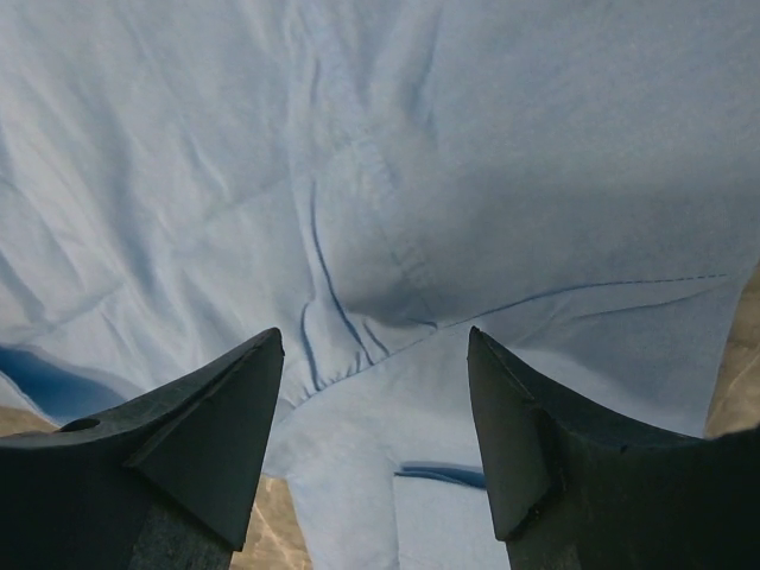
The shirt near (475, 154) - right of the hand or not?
yes
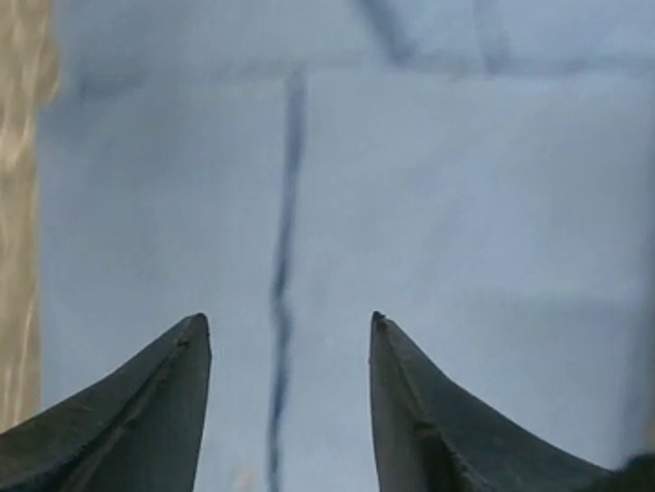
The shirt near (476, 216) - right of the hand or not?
yes
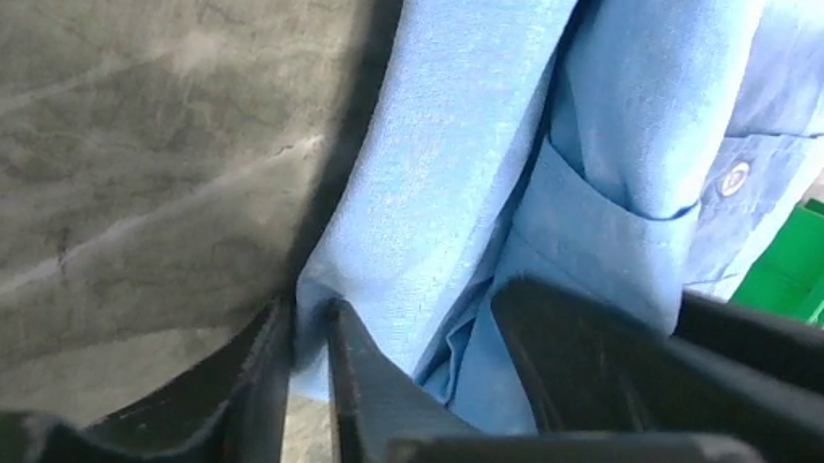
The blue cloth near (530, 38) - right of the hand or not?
yes
